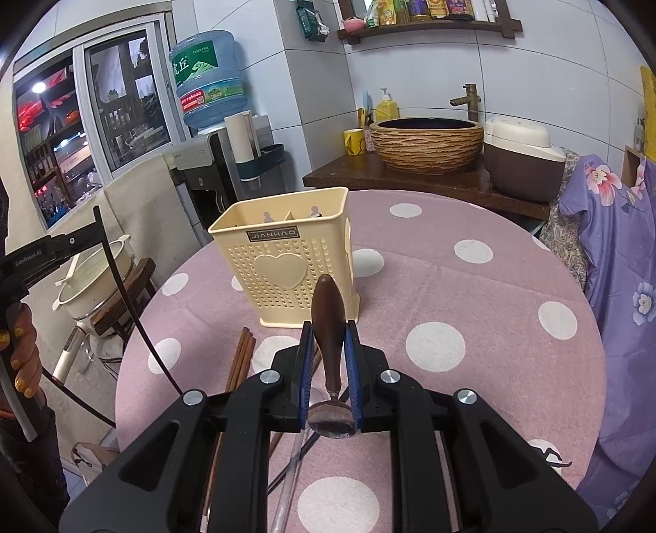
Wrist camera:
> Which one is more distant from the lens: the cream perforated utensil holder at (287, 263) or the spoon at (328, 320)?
the cream perforated utensil holder
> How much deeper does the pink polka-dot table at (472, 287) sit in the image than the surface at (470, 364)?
about 86 millimetres
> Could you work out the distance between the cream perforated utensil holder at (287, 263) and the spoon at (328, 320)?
about 147 millimetres
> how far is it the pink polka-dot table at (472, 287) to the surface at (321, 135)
about 816 millimetres
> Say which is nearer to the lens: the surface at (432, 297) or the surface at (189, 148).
the surface at (432, 297)
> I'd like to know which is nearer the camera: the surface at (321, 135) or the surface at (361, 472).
the surface at (361, 472)
